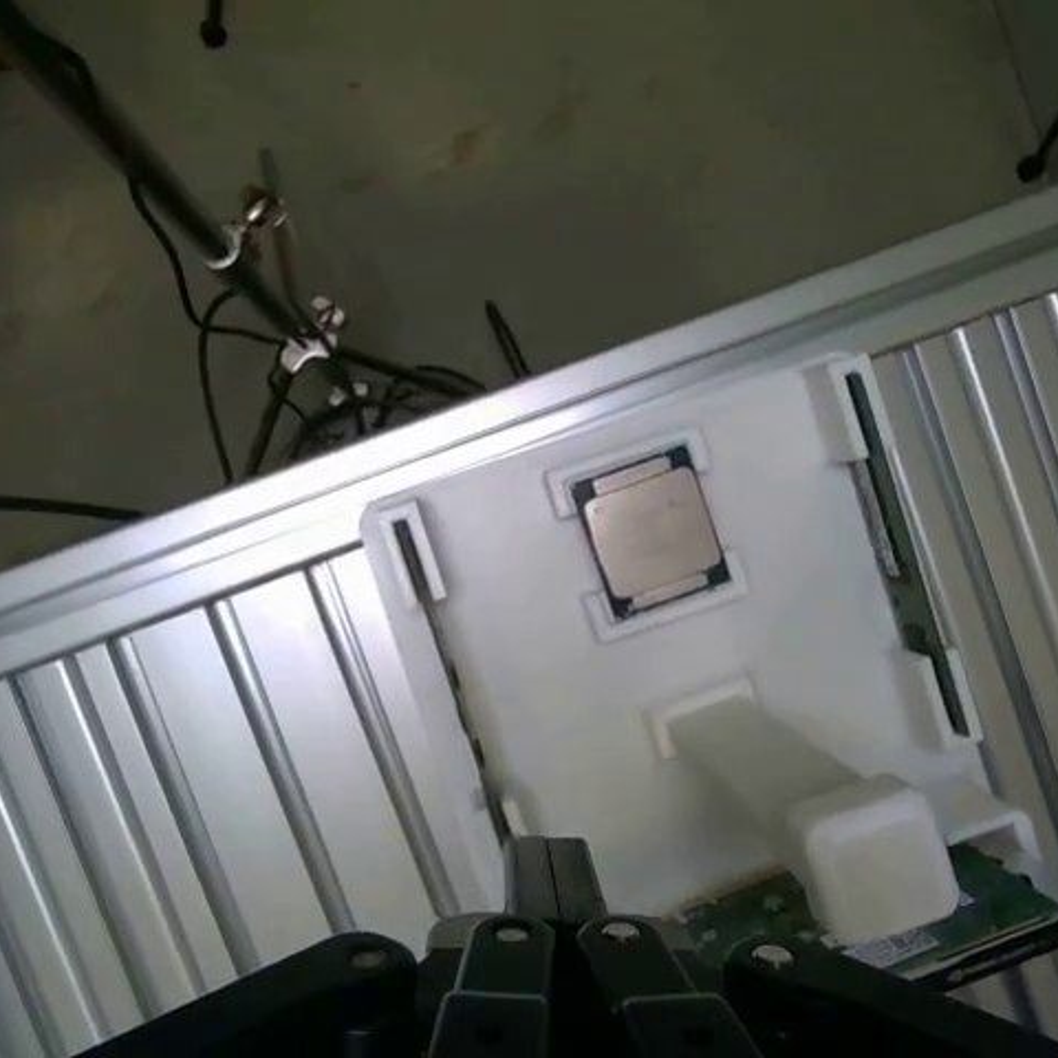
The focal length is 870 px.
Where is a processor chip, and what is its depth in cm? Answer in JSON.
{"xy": [655, 536], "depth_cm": 30.7}
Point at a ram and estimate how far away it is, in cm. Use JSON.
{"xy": [898, 541], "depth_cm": 30.5}
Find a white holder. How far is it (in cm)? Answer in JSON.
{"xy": [750, 640], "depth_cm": 32.2}
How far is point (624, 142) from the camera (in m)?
1.174
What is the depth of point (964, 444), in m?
0.334
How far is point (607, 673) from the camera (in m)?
0.320
